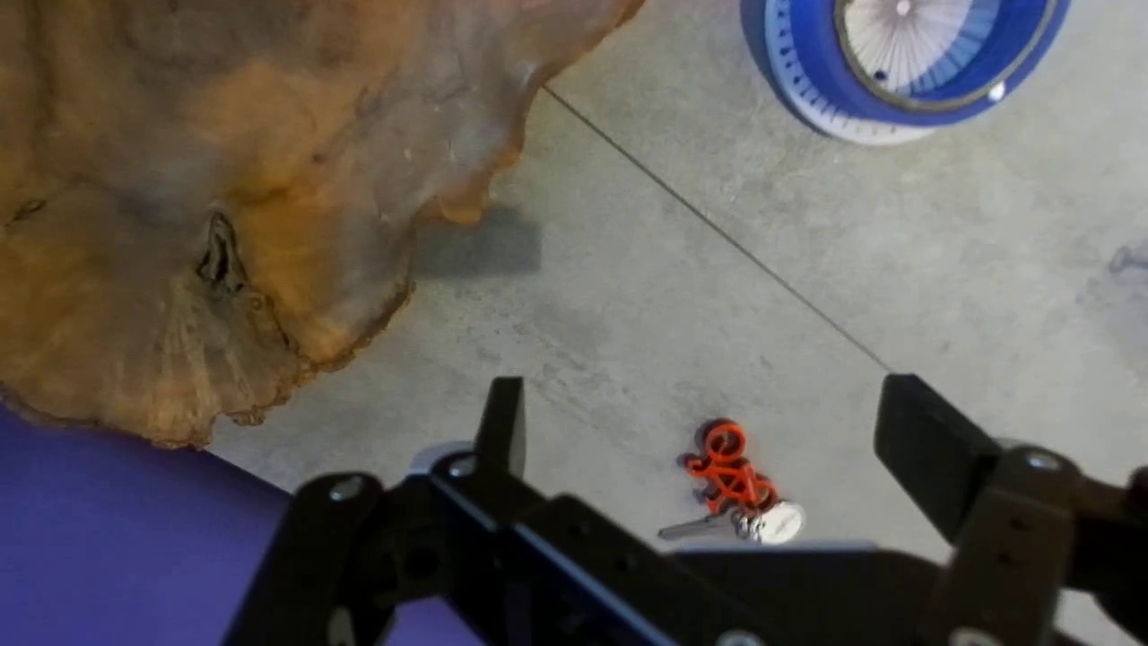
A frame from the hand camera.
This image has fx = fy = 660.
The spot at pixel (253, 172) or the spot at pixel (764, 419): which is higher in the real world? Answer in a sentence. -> The one that's higher is the spot at pixel (253, 172).
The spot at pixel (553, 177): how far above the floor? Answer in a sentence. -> Measured up from the floor, the spot at pixel (553, 177) is at 0.0 inches.
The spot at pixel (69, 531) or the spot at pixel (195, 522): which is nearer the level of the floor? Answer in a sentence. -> The one that's lower is the spot at pixel (195, 522).
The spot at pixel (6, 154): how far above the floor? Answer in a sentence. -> Relative to the floor, the height of the spot at pixel (6, 154) is 1.3 inches.
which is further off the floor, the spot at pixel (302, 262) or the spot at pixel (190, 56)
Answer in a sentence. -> The one that's higher is the spot at pixel (302, 262).
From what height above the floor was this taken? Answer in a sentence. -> The lens's height over the floor is 11.0 inches.
